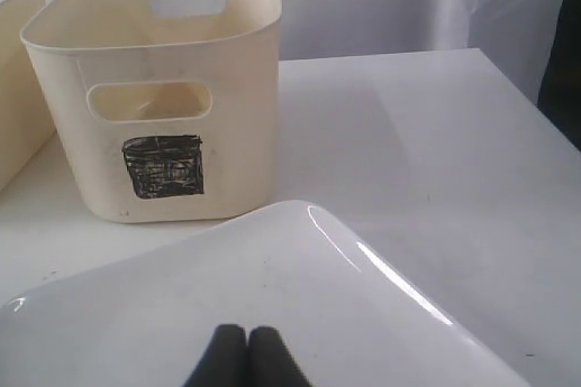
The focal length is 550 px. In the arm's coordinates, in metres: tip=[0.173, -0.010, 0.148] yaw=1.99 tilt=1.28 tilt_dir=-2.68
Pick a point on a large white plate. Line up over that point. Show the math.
Large white plate: pixel (336, 340)
Where the gripper would land: below the image
Offset right in the image ≈ 0.039 m
Offset up in the image ≈ 0.135 m
Image right, in the arm's axes = (cos(yaw), sin(yaw)) = (cos(1.99), sin(1.99)) = (-0.407, 0.913)
Image up, in the arm's axes = (-sin(yaw), cos(yaw)) = (-0.913, -0.407)
Move = offset right × image right + offset up × image up = 0.039 × (-0.407, 0.913) + 0.135 × (-0.913, -0.407) = (-0.139, -0.019) m
New position = tip + move = (0.173, -0.010) + (-0.139, -0.019) = (0.034, -0.029) m
Length of the move = √((-0.139)² + (-0.019)²) = 0.140 m
Lined up before the move (within 0.02 m)? 0.140 ≥ 0.02, so no
